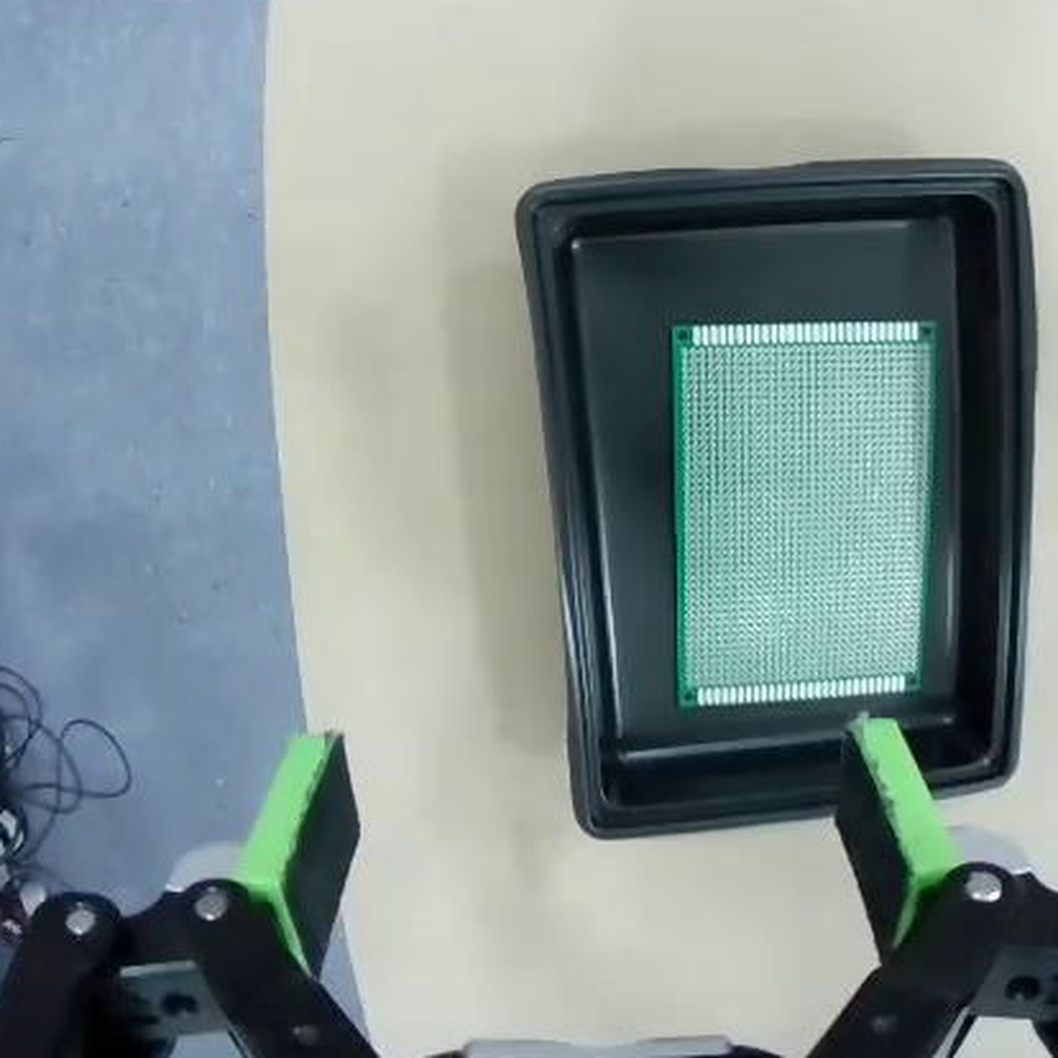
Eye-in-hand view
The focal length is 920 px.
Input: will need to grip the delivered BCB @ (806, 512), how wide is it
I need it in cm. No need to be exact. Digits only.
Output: 8
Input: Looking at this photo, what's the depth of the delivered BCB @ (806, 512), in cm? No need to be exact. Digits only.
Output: 27
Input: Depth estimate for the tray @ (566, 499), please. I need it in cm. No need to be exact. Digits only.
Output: 24
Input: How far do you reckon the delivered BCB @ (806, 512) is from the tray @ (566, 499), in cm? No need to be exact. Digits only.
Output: 8
